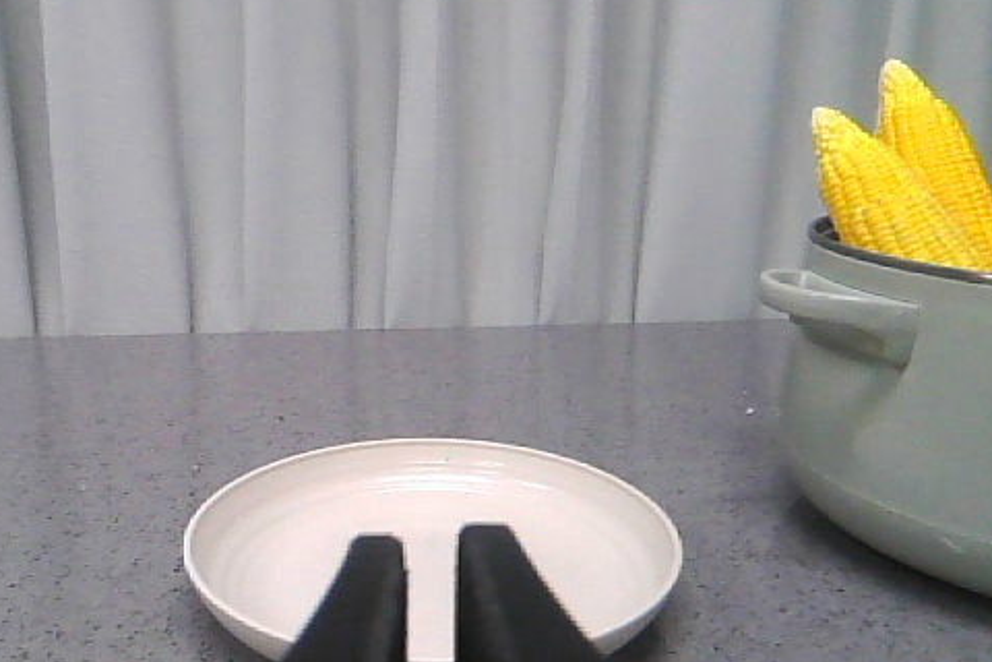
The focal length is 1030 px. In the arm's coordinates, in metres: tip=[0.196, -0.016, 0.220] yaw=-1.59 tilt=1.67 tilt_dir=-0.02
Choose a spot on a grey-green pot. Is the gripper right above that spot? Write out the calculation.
Grey-green pot: at (947, 425)
Spot straight below the gripper: below the picture
Offset right in the picture ≈ 0.203 m
Offset up in the picture ≈ 0.257 m
Picture right, in the arm's axes = (cos(yaw), sin(yaw)) = (cos(-1.59), sin(-1.59)) = (-0.019, -1.000)
Picture up, in the arm's axes = (-sin(yaw), cos(yaw)) = (1.000, -0.019)
Move = offset right × picture right + offset up × picture up = 0.203 × (-0.019, -1.000) + 0.257 × (1.000, -0.019) = (0.253, -0.208) m
New position = tip + move = (0.196, -0.016) + (0.253, -0.208) = (0.449, -0.224) m
Distance to move = √(0.253² + (-0.208)²) = 0.328 m
Lined up (within 0.02 m)? 0.328 ≥ 0.02, so no
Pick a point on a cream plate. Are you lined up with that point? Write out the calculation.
Cream plate: at (267, 543)
Spot straight below the gripper: below the picture
Offset right in the picture ≈ -0.060 m
Offset up in the picture ≈ 0.294 m
Picture right, in the arm's axes = (cos(yaw), sin(yaw)) = (cos(-1.59), sin(-1.59)) = (-0.019, -1.000)
Picture up, in the arm's axes = (-sin(yaw), cos(yaw)) = (1.000, -0.019)
Move = offset right × picture right + offset up × picture up = -0.060 × (-0.019, -1.000) + 0.294 × (1.000, -0.019) = (0.295, 0.054) m
New position = tip + move = (0.196, -0.016) + (0.295, 0.054) = (0.491, 0.038) m
Distance to move = √(0.295² + 0.054²) = 0.300 m
Lined up (within 0.02 m)? 0.300 ≥ 0.02, so no
